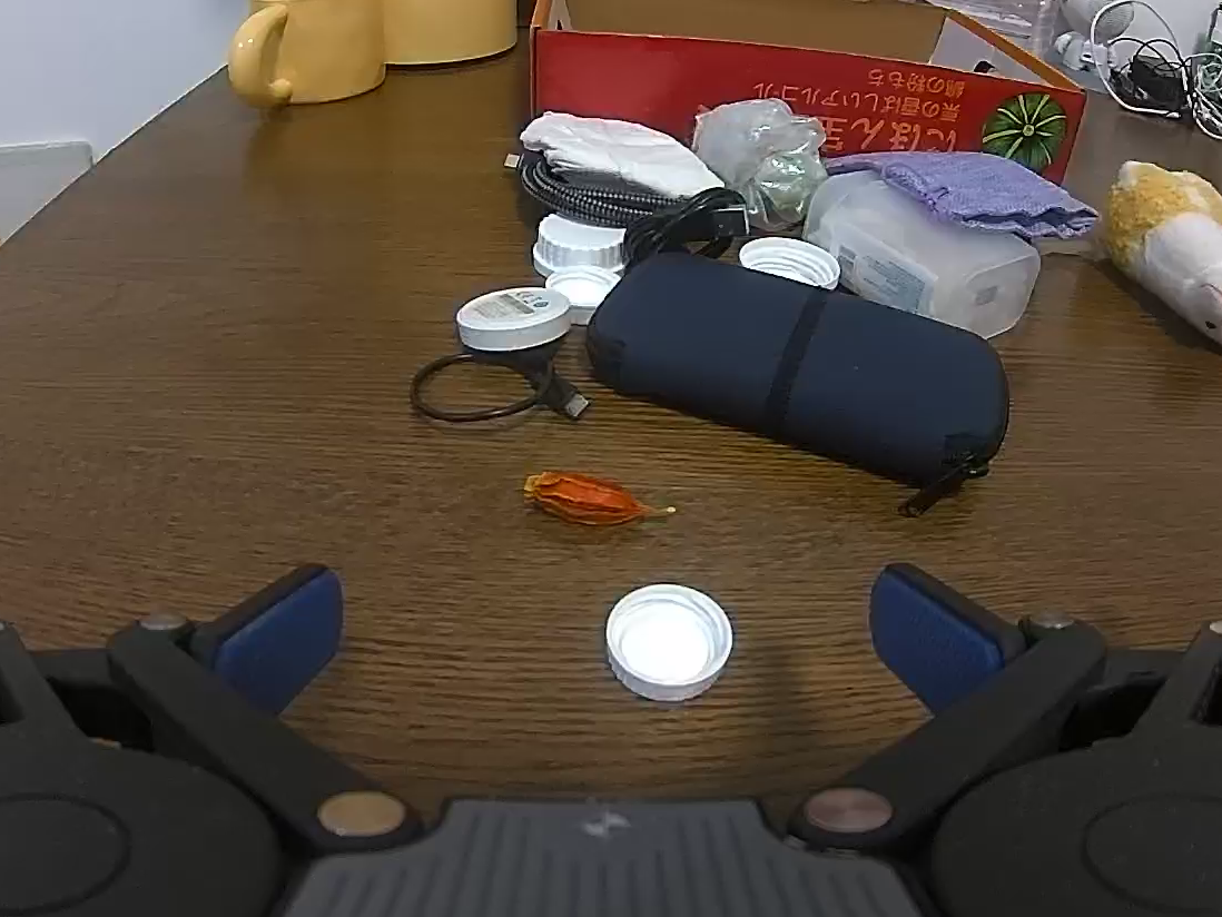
- Suppose a cable pulls the purple pouch at pixel (971,193) and the white bottle cap at pixel (670,640) toward the lens at the same speed. Does the white bottle cap at pixel (670,640) arrive first?
a. no b. yes
- b
- In this photo, which edge of the white bottle cap at pixel (670,640) faces toward the purple pouch at pixel (971,193): left or right?
a. left b. right
- b
- From the camera's view, would pushing the dried orange husk at pixel (594,499) on its right side make it slide toward the purple pouch at pixel (971,193)?
a. no b. yes
- a
- In a depth map coloured red for near and blue for far, would the white bottle cap at pixel (670,640) be bluer than the purple pouch at pixel (971,193)?
a. yes b. no
- b
